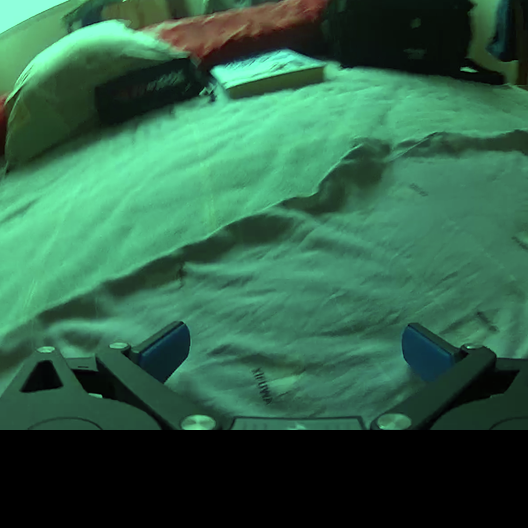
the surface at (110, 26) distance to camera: 83.3 centimetres
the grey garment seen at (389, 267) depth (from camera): 18.4 centimetres
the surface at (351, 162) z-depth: 26.3 centimetres
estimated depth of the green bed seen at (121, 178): 35.2 centimetres
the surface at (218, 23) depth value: 88.6 centimetres
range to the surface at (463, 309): 15.2 centimetres
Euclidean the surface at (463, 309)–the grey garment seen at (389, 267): 5.1 centimetres
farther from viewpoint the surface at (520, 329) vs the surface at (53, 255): the surface at (53, 255)
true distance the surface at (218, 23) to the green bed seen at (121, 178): 75.6 centimetres
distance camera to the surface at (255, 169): 30.8 centimetres
